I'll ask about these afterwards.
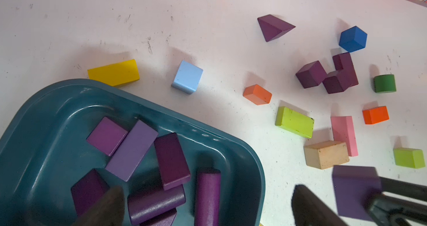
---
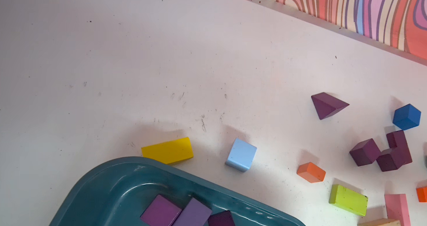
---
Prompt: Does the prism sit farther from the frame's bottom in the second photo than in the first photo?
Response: no

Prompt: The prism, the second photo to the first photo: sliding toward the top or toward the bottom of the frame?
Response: toward the top

